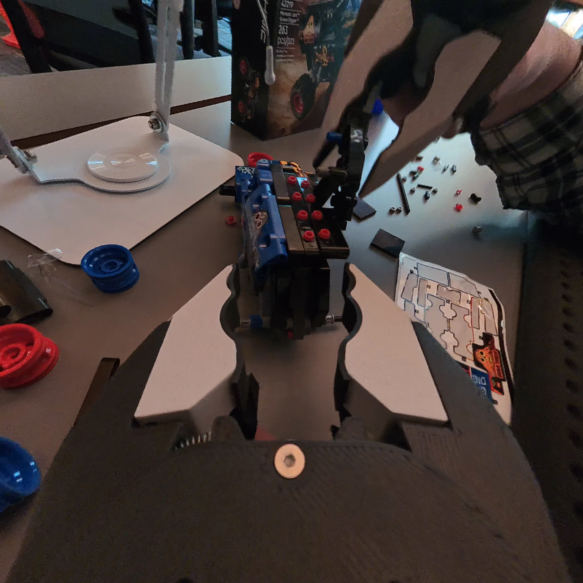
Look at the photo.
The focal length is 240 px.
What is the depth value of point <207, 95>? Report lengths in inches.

Close to 16.1 in.

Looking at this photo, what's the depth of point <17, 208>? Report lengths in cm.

Point <17, 208> sits about 20.3 cm away.

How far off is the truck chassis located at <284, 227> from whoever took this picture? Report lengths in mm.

Approximately 128 mm.

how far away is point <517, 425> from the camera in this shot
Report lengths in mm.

Point <517, 425> sits about 175 mm away.

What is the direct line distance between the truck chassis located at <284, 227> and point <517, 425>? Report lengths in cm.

About 21.5 cm.

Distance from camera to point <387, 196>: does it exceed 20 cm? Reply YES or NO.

YES

